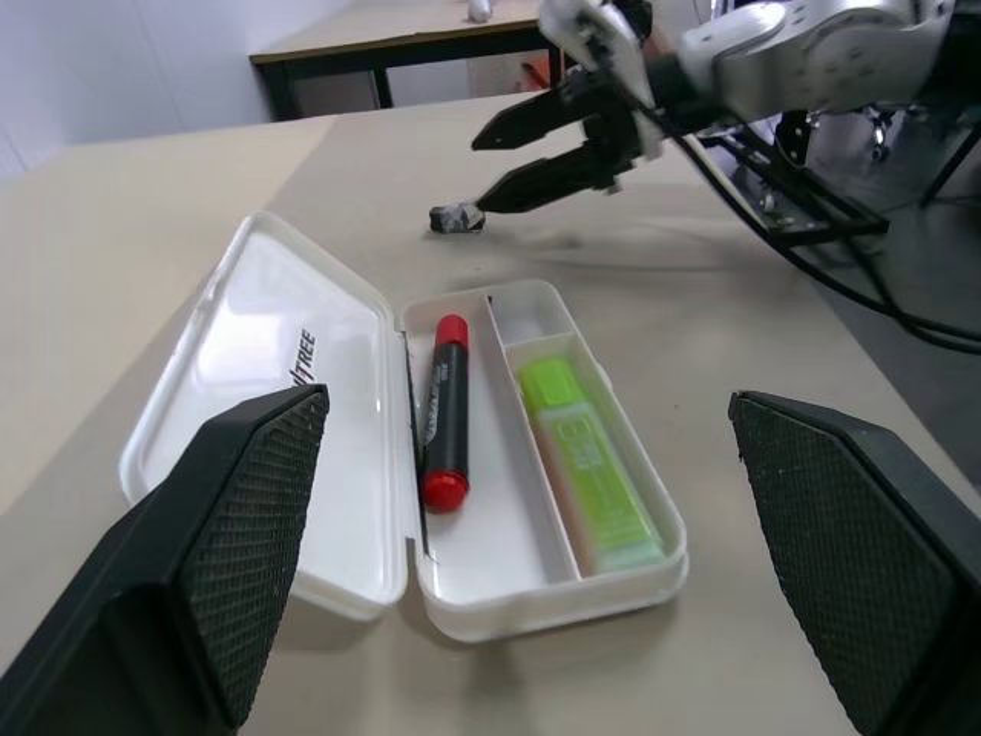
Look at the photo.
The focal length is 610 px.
Before grasping, the arm should get the lid into the image centre. Should the camera yaw right or left? Format: JSON
Answer:
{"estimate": "left"}
Poking the lid so it moves toward the image's vertical centre line: right or left side? Format: JSON
Answer:
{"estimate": "left"}
